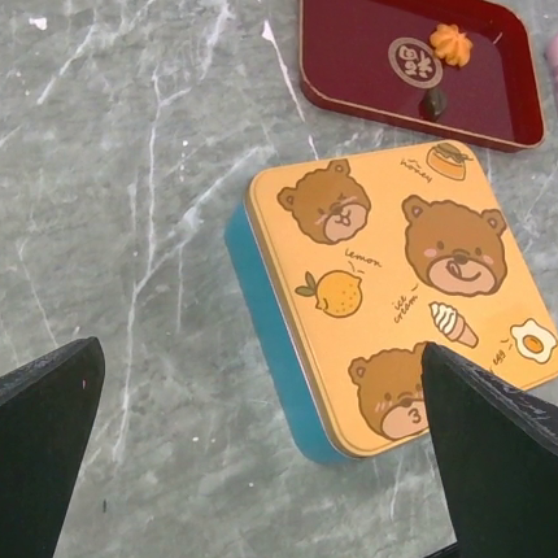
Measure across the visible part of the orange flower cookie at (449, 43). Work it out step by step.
Actual size ≈ 4.1 cm
Opposite edges: (435, 30), (467, 61)
Size in pixels = √((467 - 435)² + (61 - 30)²) = 45 px
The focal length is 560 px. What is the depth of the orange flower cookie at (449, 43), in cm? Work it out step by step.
Depth = focal length · actual size / size in pixels = 560 · 4.1 / 45 = 51.0 cm
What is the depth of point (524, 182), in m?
0.508
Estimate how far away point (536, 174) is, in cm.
51.6
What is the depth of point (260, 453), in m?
0.354
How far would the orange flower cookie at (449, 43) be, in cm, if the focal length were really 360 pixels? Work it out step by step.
Depth = focal length · actual size / size in pixels = 360 · 4.1 / 45 = 32.8 cm
